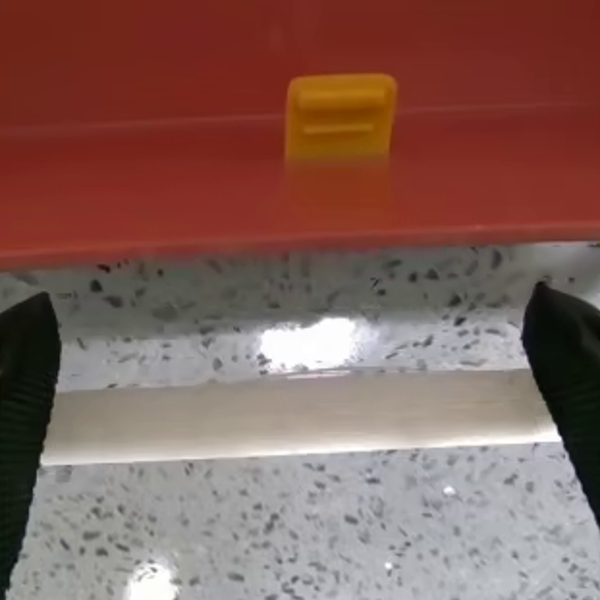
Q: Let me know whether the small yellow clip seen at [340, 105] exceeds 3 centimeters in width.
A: No.
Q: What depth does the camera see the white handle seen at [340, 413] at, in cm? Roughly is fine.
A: Approximately 12 centimeters.
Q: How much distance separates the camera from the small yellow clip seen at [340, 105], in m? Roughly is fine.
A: Approximately 0.09 meters.
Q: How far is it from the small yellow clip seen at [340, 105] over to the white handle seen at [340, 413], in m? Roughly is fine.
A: Approximately 0.05 meters.
